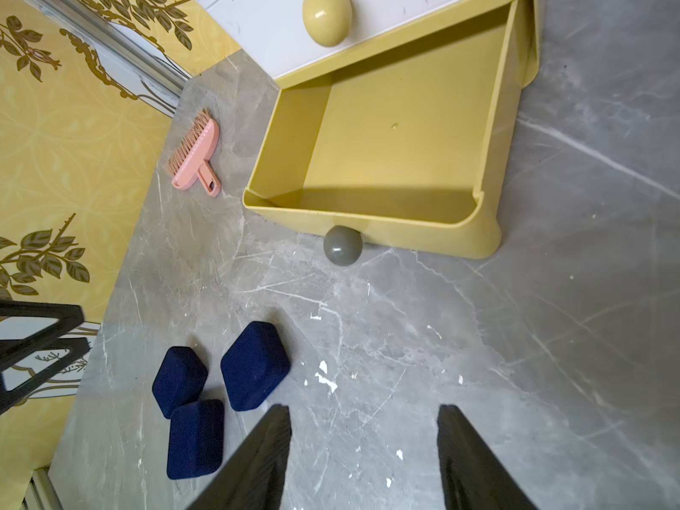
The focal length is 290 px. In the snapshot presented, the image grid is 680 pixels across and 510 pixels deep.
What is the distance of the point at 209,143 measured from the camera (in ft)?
1.538

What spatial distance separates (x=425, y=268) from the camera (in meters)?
0.205

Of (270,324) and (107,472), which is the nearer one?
(270,324)

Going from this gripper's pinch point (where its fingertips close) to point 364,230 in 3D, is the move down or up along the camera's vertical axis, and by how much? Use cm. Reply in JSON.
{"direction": "up", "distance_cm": 6.7}

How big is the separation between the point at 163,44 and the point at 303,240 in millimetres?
571

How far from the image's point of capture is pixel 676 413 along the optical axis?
0.117 metres

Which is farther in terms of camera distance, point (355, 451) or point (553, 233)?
point (355, 451)

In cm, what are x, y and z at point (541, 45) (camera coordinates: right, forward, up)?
(14.6, 19.9, 14.1)

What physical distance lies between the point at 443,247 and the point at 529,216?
0.187 feet

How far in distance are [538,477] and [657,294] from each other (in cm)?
10.3

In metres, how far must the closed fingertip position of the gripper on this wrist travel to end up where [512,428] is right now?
0.110

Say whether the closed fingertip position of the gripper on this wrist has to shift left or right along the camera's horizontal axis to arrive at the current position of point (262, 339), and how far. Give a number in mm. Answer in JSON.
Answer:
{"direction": "left", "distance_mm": 73}

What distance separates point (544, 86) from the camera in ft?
0.623

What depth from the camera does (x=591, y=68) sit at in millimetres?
175

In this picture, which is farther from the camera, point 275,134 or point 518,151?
point 275,134

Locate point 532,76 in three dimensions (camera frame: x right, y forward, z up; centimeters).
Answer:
(13.4, 19.1, 11.5)

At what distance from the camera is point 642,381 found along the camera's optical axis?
12.6cm

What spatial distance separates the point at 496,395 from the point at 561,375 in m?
0.035

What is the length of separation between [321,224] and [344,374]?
109 millimetres

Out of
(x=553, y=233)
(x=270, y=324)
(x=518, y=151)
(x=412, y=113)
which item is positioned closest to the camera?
(x=553, y=233)

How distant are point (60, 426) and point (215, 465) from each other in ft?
1.604

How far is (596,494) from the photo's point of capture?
0.125 meters

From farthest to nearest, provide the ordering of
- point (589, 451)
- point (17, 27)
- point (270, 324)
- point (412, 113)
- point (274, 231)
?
point (17, 27) → point (274, 231) → point (270, 324) → point (412, 113) → point (589, 451)

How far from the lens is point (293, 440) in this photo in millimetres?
230

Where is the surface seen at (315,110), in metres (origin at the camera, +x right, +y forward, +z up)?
(-0.024, 0.304, 0.141)

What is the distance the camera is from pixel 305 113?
0.969 feet

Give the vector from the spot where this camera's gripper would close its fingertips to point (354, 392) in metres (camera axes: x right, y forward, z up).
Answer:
(0.004, 0.116, -0.043)
